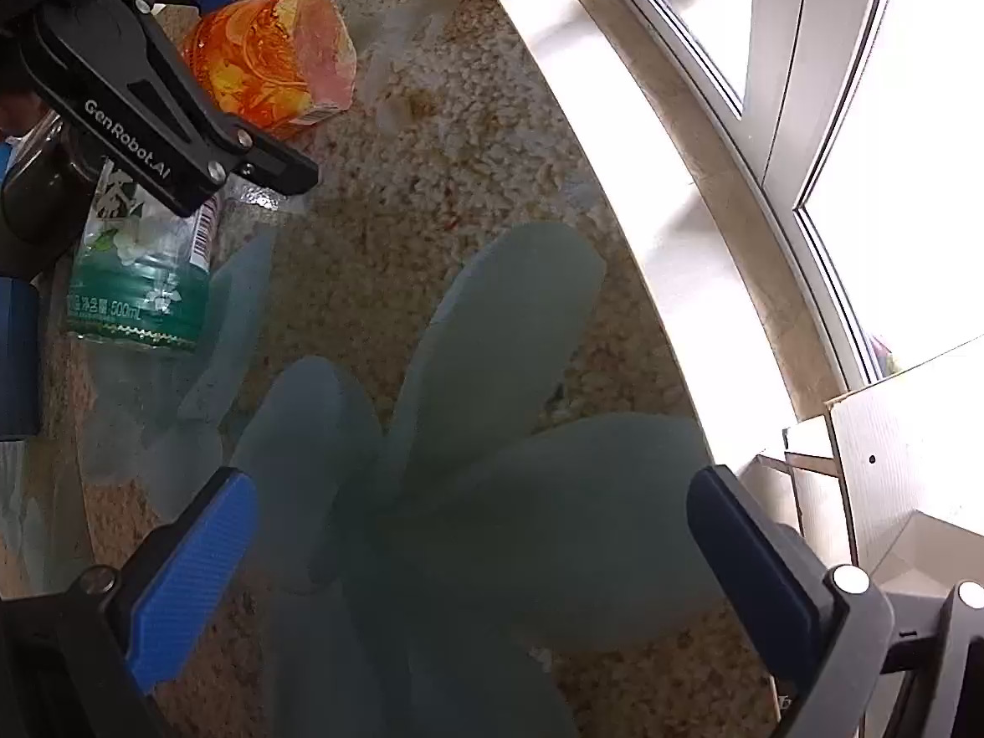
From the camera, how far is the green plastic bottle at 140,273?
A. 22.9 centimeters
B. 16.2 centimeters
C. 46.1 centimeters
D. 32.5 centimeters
B
